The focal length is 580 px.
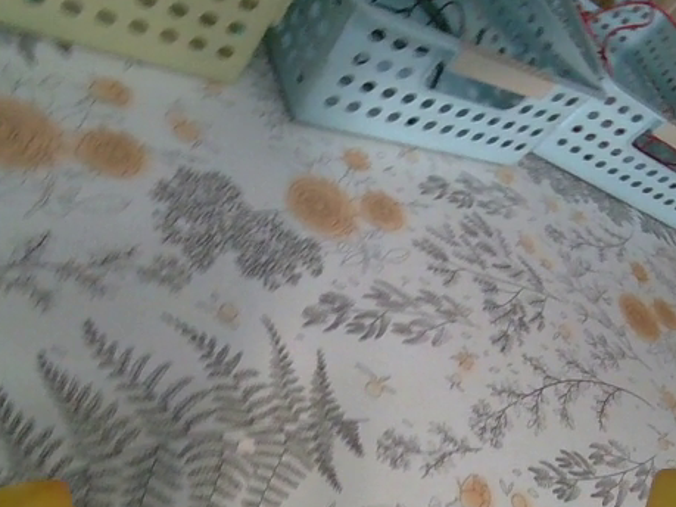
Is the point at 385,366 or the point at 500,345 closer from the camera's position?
the point at 385,366

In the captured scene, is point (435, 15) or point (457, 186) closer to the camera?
point (457, 186)

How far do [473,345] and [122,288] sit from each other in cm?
18.0

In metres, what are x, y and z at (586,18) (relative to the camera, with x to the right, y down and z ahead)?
(0.281, -0.265, 0.658)

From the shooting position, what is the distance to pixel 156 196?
0.847 ft

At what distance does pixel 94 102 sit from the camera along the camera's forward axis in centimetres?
27.3

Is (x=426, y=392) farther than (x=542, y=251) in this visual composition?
No

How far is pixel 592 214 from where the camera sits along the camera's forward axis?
0.466 m

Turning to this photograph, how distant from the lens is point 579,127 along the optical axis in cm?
44.4

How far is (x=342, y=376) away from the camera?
0.822 feet

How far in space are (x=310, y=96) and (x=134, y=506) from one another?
22.4 centimetres

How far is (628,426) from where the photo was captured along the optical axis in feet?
1.085

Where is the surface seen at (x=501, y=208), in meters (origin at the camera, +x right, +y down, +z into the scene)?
(0.114, -0.031, 0.400)

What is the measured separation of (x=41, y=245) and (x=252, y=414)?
102 millimetres

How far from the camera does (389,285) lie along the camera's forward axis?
299mm

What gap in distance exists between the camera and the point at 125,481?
183 mm

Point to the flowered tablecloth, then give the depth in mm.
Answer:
(358, 322), 274 mm

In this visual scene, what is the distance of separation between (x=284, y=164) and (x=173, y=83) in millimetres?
71
